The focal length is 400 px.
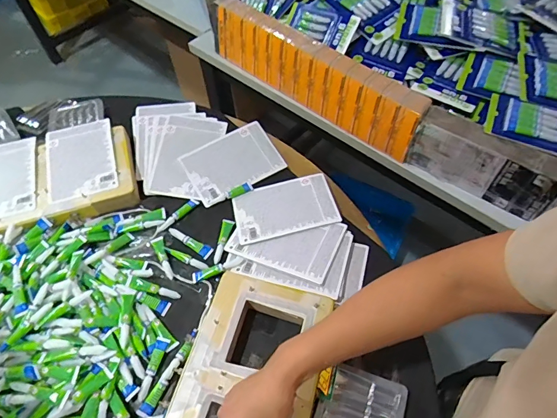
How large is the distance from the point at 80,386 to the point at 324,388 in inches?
12.07

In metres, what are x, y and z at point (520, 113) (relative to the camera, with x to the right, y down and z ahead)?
(0.391, -0.155, 0.638)

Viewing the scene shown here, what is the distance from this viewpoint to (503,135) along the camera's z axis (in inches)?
24.35

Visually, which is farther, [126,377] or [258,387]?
[126,377]

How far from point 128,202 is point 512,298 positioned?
58.5 cm

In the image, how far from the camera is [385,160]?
758 mm

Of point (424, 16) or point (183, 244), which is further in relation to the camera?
point (424, 16)

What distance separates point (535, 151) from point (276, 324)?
0.471m

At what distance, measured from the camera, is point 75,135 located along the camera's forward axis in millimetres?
739

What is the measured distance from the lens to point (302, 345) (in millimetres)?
435

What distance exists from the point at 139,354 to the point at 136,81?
191.6 centimetres

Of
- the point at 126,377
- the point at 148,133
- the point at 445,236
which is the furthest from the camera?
the point at 445,236

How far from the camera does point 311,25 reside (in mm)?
810

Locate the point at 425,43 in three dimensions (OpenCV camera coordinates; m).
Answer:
(0.281, -0.317, 0.760)

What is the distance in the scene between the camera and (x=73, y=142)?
0.725 m

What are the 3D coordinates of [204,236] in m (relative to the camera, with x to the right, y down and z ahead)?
(-0.122, 0.046, 0.659)

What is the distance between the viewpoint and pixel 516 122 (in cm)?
62.6

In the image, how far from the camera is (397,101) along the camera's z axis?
2.197ft

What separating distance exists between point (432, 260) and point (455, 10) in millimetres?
597

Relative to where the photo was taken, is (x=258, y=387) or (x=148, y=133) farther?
(x=148, y=133)

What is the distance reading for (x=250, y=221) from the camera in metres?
0.666

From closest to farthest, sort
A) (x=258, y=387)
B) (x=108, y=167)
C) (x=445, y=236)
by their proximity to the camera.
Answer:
(x=258, y=387), (x=108, y=167), (x=445, y=236)

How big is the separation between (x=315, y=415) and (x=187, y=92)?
5.785ft
